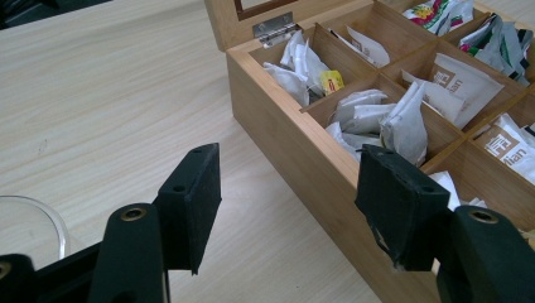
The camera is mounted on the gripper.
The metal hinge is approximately 2.0cm in width.
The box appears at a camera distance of 16.9cm.
